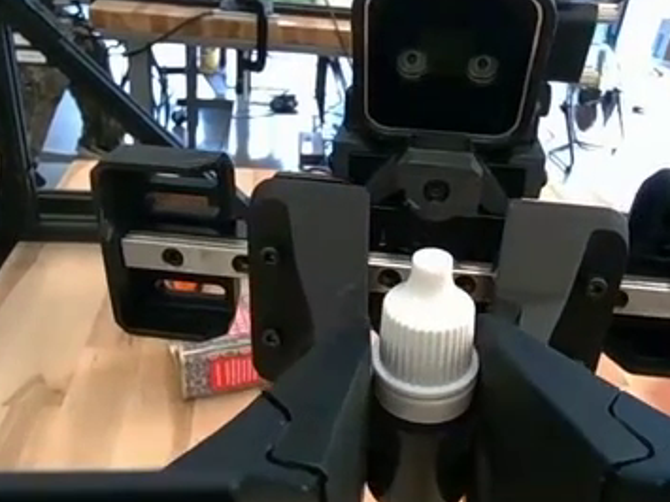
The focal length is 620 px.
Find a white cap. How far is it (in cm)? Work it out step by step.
Location: (423, 361)
Edges: (424, 250), (424, 423)
Span in the image = 423 - 250 = 173 px
Physical span ~ 2.7 cm
Distance = focal length * physical span / span in the image = 620 * 2.7 / 173 = 9.7 cm
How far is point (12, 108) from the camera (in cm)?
52.4
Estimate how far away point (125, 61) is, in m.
1.547
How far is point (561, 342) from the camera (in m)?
0.148
